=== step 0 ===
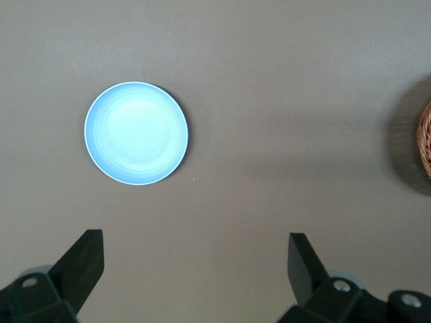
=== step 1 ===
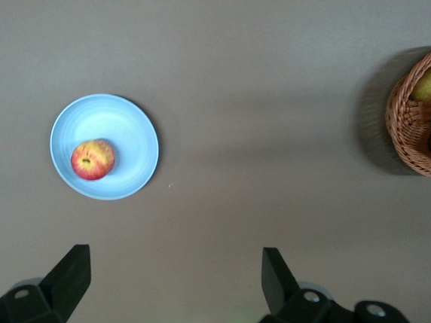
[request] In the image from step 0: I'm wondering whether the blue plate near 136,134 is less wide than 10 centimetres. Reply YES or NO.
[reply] NO
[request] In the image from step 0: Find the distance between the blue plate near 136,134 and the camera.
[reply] 61.6 centimetres
